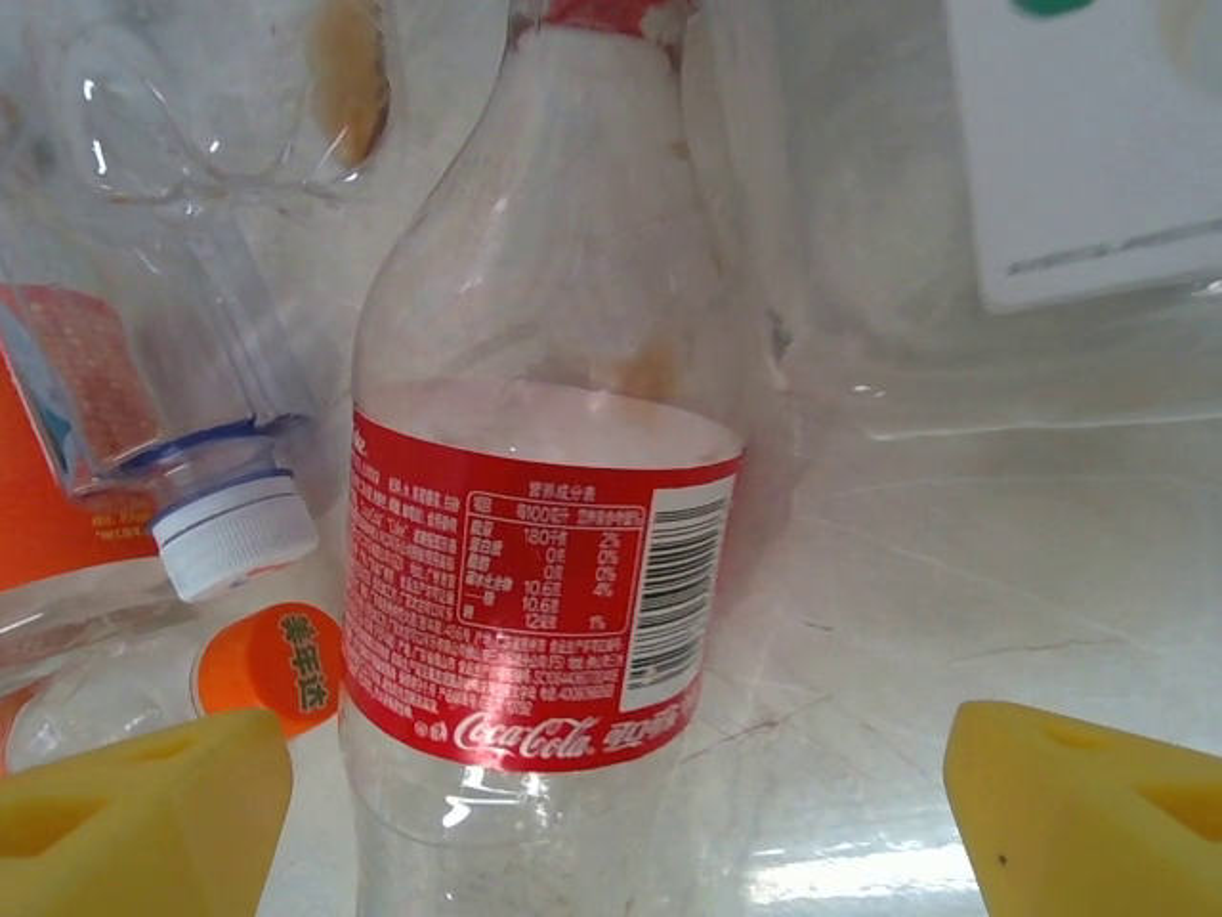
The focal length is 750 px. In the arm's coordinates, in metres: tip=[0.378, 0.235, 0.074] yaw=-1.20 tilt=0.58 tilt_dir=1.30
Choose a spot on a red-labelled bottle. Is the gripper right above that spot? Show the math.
Red-labelled bottle: at (545, 572)
Going straight down, the gripper lands at: (669, 690)
Gap right in the picture ≈ -0.011 m
Gap up in the picture ≈ 0.021 m
Picture right, in the arm's axes = (cos(yaw), sin(yaw)) = (cos(-1.20), sin(-1.20)) = (0.362, -0.932)
Picture up, in the arm's axes = (-sin(yaw), cos(yaw)) = (0.932, 0.362)
Move = gap right × picture right + gap up × picture up = -0.011 × (0.362, -0.932) + 0.021 × (0.932, 0.362) = (0.016, 0.018) m
New position = tip + move = (0.378, 0.235) + (0.016, 0.018) = (0.394, 0.253) m
Distance to move = √(0.016² + 0.018²) = 0.024 m
Lined up (within 0.02 m)? 0.024 ≥ 0.02, so no
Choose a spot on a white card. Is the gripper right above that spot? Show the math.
White card: at (1091, 144)
Going straight down, the gripper lands at: (669, 690)
Gap right in the picture ≈ 0.047 m
Gap up in the picture ≈ 0.066 m
Picture right, in the arm's axes = (cos(yaw), sin(yaw)) = (cos(-1.20), sin(-1.20)) = (0.362, -0.932)
Picture up, in the arm's axes = (-sin(yaw), cos(yaw)) = (0.932, 0.362)
Move = gap right × picture right + gap up × picture up = 0.047 × (0.362, -0.932) + 0.066 × (0.932, 0.362) = (0.079, -0.020) m
New position = tip + move = (0.378, 0.235) + (0.079, -0.020) = (0.457, 0.215) m
Distance to move = √(0.079² + (-0.020)²) = 0.081 m
Lined up (within 0.02 m)? 0.081 ≥ 0.02, so no
